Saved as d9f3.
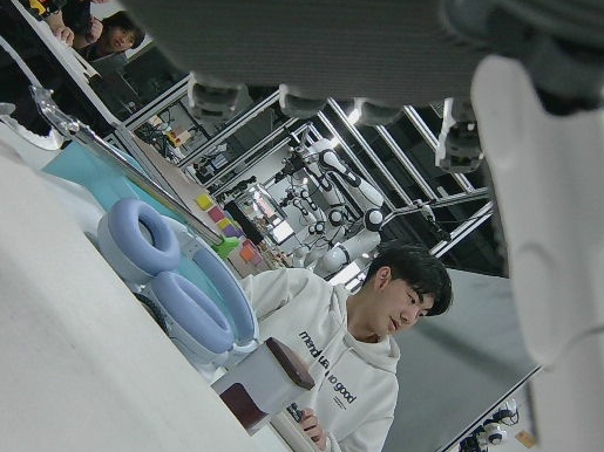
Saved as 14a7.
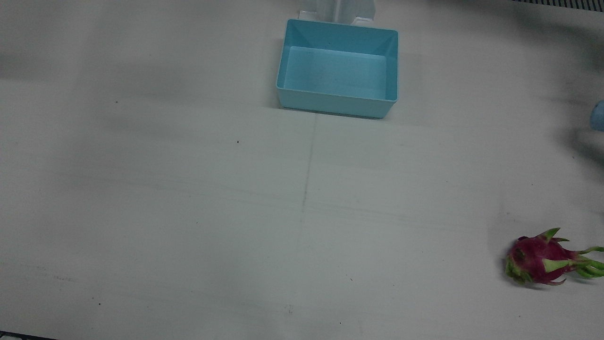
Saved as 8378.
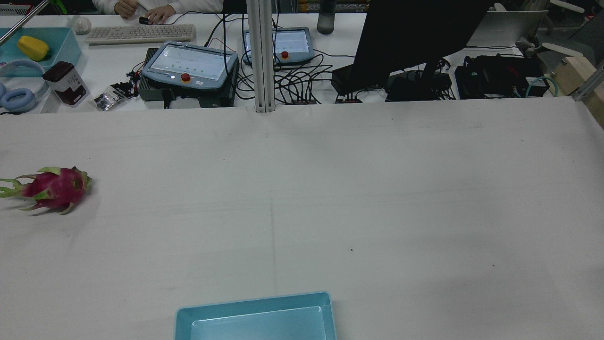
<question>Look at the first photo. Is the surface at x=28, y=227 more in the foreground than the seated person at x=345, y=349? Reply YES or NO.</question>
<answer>YES</answer>
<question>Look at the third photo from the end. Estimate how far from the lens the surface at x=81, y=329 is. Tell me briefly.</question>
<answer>Looks like 319 mm.</answer>
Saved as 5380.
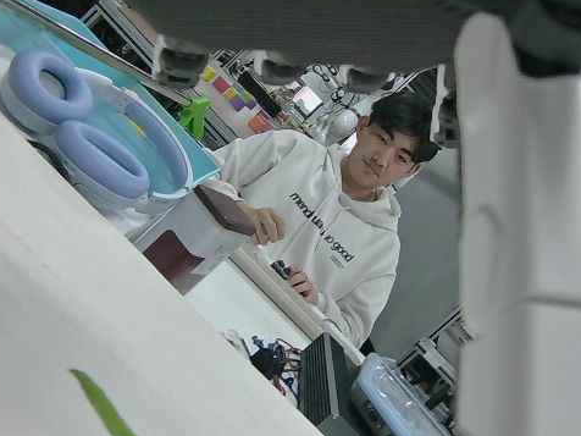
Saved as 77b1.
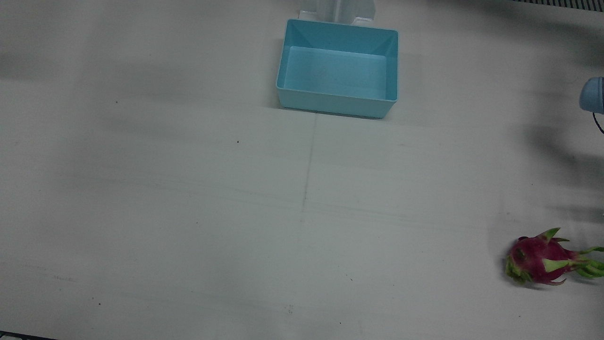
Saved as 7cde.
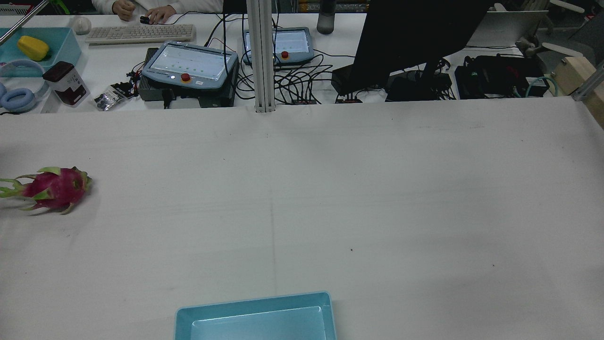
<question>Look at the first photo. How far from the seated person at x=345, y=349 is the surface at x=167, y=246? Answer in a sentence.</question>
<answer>It's about 956 mm.</answer>
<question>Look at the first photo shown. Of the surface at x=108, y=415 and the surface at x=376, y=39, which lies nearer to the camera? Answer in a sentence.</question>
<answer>The surface at x=376, y=39 is closest.</answer>
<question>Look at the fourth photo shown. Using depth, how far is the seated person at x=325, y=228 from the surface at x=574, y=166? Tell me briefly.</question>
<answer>Best guess: 1354 mm.</answer>
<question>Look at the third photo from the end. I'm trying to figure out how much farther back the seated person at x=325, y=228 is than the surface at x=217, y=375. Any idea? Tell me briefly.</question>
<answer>About 981 mm further away.</answer>
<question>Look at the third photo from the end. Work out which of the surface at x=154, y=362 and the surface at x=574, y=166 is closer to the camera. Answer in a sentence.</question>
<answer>That's the surface at x=574, y=166.</answer>
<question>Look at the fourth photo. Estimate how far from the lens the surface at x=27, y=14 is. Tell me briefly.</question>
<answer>Estimated at 629 mm.</answer>
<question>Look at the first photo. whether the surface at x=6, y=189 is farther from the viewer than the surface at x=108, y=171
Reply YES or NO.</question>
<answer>NO</answer>
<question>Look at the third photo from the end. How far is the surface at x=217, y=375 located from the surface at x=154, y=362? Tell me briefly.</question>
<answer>approx 72 mm</answer>
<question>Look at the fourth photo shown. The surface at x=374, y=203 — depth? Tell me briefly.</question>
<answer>Around 1471 mm.</answer>
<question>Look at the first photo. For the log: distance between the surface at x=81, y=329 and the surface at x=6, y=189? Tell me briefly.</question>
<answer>~124 mm</answer>
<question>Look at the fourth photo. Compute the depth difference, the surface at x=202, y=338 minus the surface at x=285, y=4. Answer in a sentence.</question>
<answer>It's 377 mm farther away.</answer>
